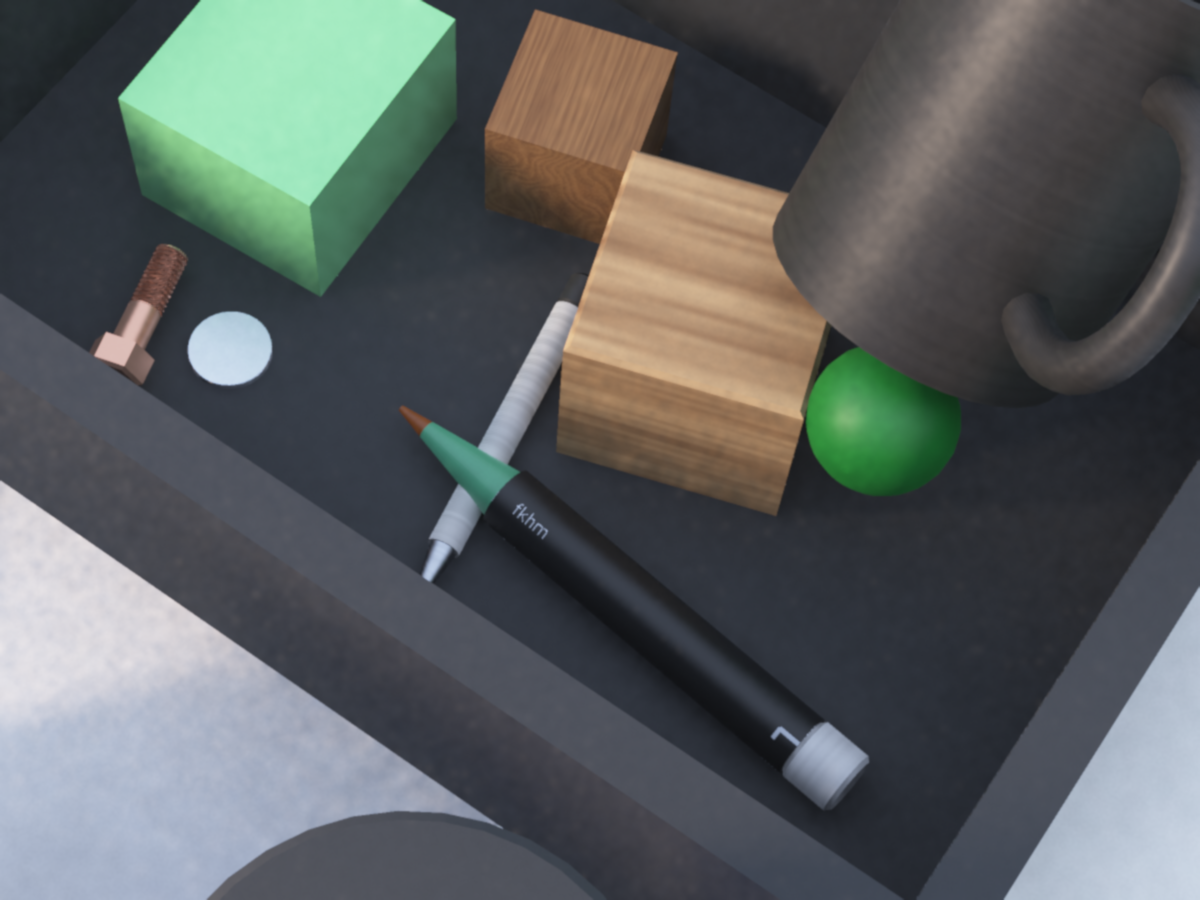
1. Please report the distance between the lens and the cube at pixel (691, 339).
Maybe 19.4 inches.
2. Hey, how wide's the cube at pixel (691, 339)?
I'd say 2.0 inches.
